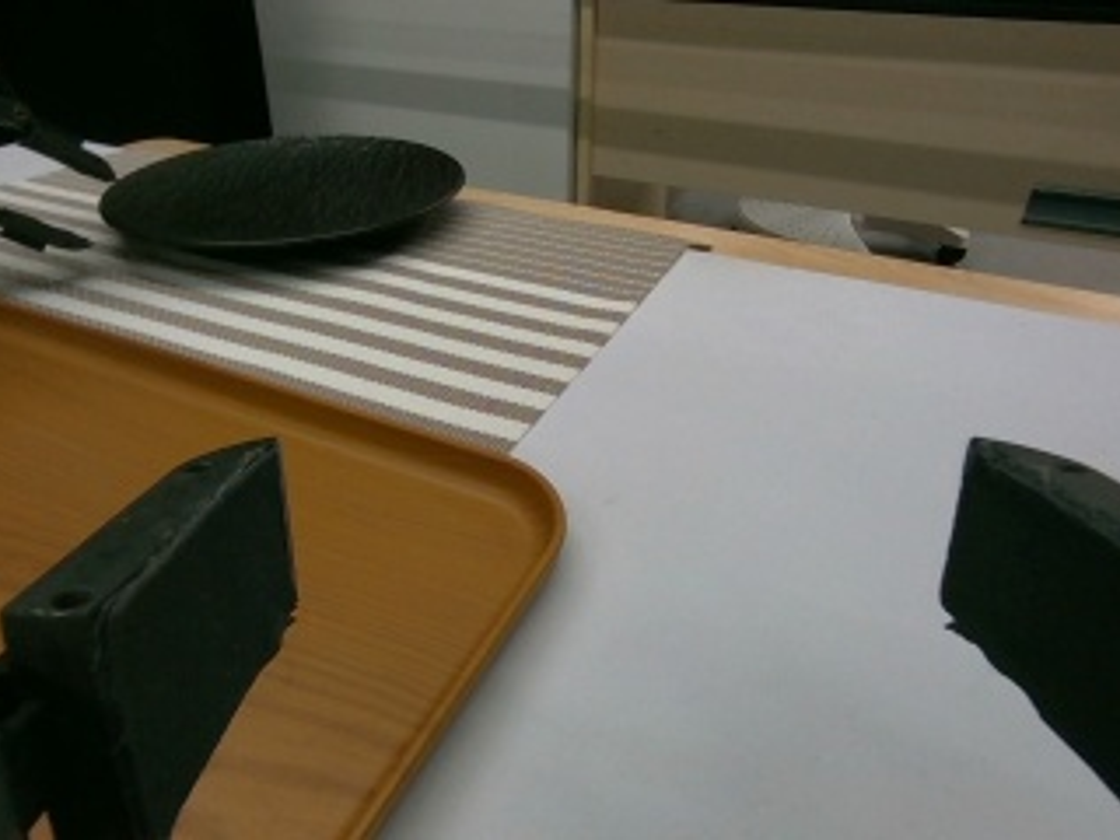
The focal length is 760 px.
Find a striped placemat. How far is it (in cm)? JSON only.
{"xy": [439, 330], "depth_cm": 34.5}
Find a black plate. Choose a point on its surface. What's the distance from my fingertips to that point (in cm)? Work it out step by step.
Where the fingertips would meet: at (607, 463), depth ≈ 11.2 cm
Black plate: at (278, 194), depth ≈ 47.4 cm
Ahead = object depth − fingertip depth = 47.4 − 11.2 = 36.2 cm
Right of the fingertips ≈ -17.7 cm
Down from the fingertips ≈ -14.7 cm
Total distance = √(ahead² + right² + down²) = √(36.2² + (-17.7)² + (-14.7)²) = 42.9 cm
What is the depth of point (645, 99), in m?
1.415
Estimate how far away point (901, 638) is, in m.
0.203
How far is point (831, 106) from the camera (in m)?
1.293
